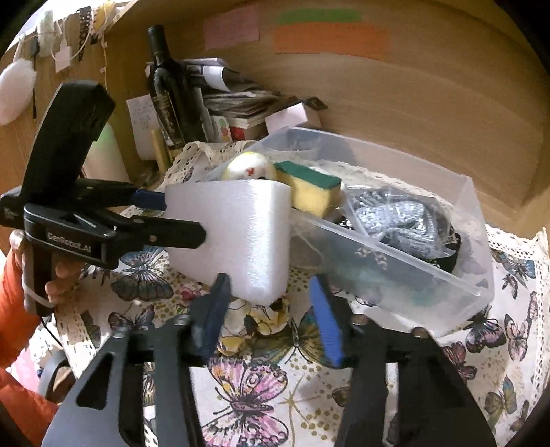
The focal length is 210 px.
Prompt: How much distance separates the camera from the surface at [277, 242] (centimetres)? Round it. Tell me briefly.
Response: The depth is 13cm.

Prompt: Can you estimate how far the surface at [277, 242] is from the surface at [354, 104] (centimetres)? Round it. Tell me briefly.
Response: Straight line: 31cm.

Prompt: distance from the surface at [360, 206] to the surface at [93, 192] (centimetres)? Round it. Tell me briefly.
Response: It's about 23cm.

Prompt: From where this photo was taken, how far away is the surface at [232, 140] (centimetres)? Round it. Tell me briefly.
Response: Maybe 34cm.

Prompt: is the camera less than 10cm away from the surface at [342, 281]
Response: No

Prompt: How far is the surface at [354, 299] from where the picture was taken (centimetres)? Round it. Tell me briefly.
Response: Roughly 17cm from the viewpoint.

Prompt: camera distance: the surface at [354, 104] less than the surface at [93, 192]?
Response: No

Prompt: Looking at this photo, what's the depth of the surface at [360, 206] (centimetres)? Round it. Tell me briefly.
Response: I'd say 16cm.

